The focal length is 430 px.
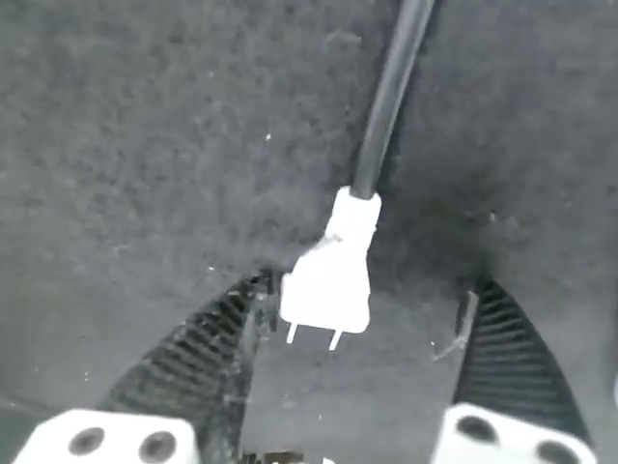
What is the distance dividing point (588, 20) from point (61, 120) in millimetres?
106

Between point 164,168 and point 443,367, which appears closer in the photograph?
point 164,168

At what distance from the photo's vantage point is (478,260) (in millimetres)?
112

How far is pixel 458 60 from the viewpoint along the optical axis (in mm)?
78

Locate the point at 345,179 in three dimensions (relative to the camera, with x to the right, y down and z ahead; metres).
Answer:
(0.006, -0.012, 0.102)

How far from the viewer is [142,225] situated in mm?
119

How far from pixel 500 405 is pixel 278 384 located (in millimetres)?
107

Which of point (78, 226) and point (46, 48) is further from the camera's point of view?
point (78, 226)

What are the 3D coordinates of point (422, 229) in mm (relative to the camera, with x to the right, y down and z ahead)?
(26, -1, 108)

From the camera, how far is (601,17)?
7.1cm

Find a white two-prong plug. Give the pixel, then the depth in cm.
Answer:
(327, 281), 11.3 cm

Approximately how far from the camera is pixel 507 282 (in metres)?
0.116

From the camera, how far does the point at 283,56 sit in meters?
0.083

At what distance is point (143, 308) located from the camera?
0.480 feet

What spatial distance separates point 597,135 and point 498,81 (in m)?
0.023

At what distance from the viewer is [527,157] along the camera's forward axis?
90 mm

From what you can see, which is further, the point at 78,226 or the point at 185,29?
the point at 78,226
